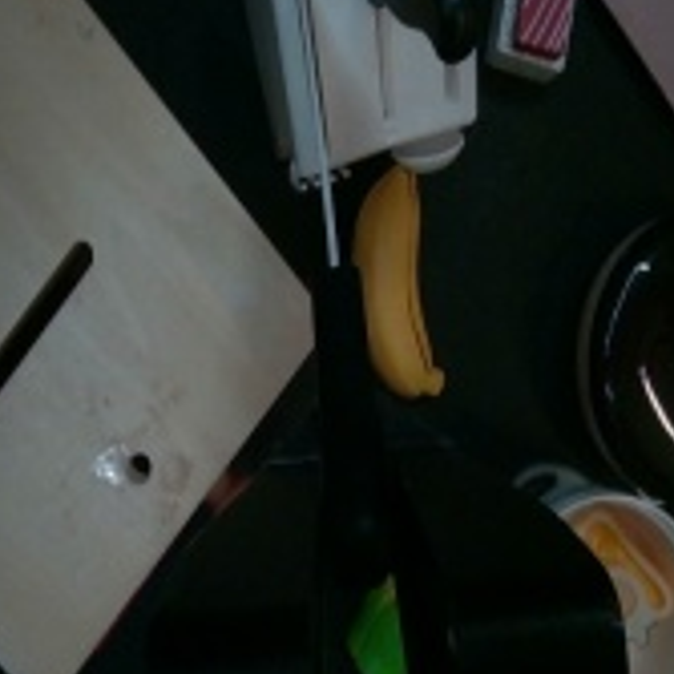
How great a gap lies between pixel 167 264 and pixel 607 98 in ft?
0.85

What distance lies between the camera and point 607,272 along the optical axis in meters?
0.33

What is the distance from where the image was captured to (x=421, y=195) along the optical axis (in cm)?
34.2

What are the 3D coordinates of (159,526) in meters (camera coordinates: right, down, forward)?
(-0.064, 0.051, 0.227)

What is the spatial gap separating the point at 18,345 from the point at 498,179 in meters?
0.24

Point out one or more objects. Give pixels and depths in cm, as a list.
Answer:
- holder (337,38): 21.7 cm

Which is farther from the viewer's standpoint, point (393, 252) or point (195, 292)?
point (393, 252)

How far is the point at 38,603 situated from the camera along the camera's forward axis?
0.734ft

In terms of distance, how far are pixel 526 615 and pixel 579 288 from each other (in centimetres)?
30.7

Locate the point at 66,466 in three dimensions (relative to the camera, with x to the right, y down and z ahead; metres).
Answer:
(-0.095, 0.034, 0.222)

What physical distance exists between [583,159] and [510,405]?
110 mm

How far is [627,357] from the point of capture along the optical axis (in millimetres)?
319

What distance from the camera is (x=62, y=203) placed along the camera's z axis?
0.22 metres

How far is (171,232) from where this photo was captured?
8.75 inches

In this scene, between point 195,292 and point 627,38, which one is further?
point 627,38

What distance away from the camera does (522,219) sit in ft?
1.14

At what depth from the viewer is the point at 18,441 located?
0.22 m
